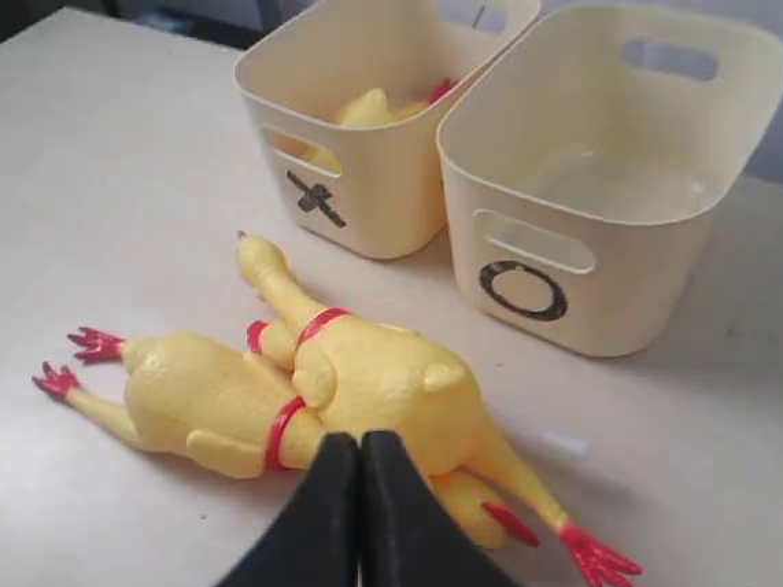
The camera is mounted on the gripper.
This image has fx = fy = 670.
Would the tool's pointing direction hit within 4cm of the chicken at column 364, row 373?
no

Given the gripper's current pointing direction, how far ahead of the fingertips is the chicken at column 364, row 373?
about 24.0cm

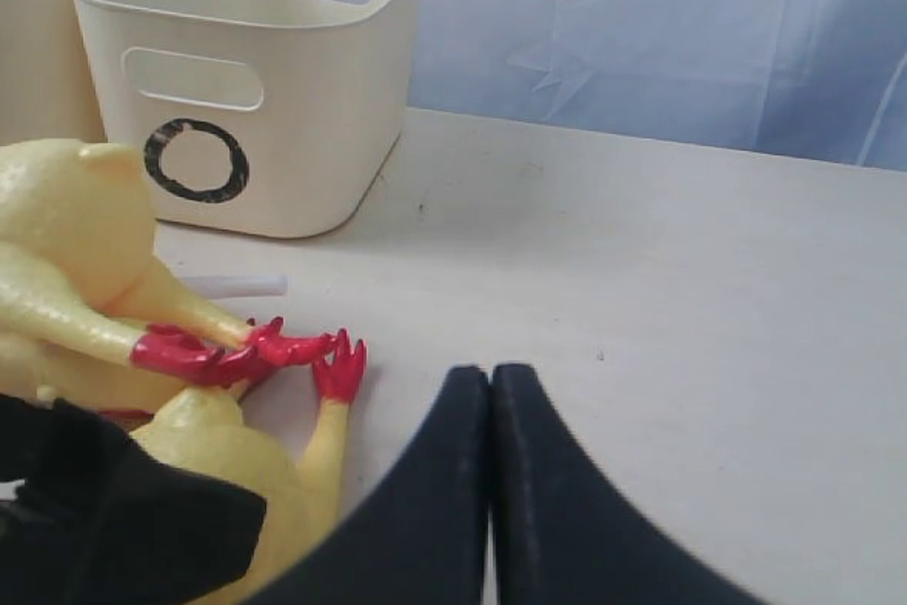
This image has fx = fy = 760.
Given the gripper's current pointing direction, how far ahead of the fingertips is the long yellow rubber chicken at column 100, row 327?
about 16.6cm

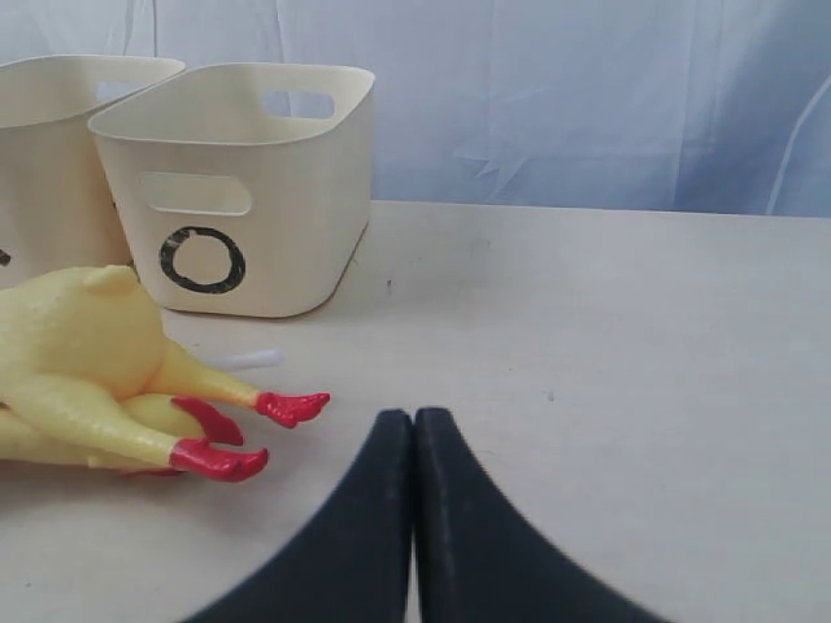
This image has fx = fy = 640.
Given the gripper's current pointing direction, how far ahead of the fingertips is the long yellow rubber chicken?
about 17.5cm

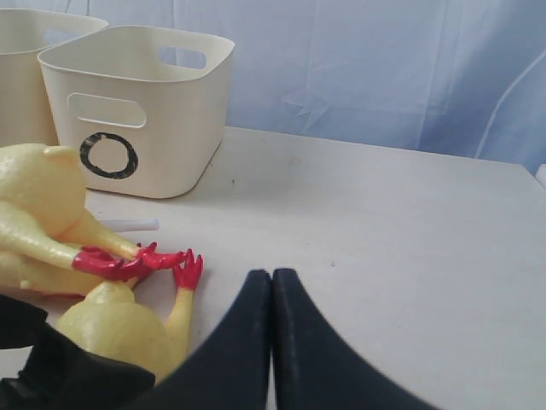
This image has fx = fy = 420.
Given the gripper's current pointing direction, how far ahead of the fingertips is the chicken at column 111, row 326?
about 9.6cm

